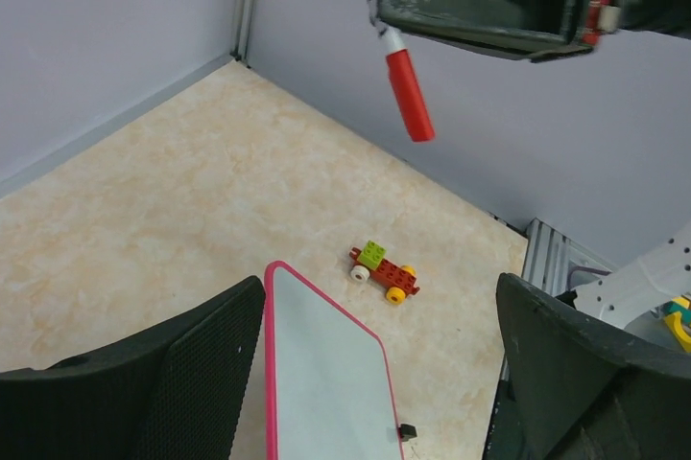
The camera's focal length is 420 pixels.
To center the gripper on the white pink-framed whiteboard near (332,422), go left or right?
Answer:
Left
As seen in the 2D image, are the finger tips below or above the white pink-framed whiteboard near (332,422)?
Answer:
Above
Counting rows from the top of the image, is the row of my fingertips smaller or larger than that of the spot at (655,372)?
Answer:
Smaller
